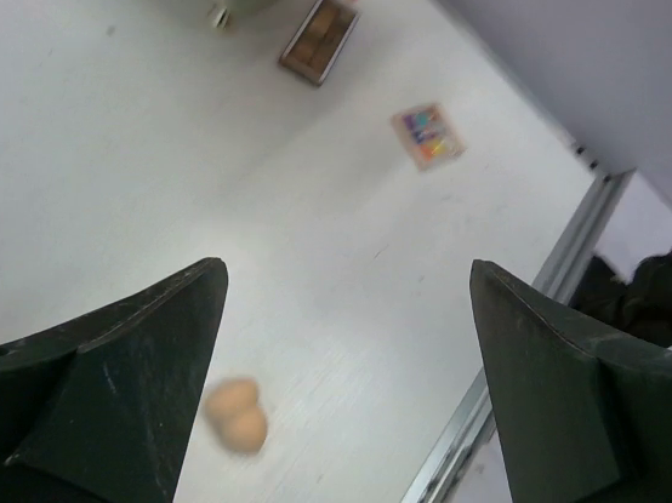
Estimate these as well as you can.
Prompt: Relative to the hand, does the brown palette at x=312, y=53 fall on the left or right? Tell me briefly.
Response: Left, as far as I can tell.

Prompt: The brown palette at x=312, y=53 — depth? Tell me briefly.
Response: Depth: 0.517 meters.

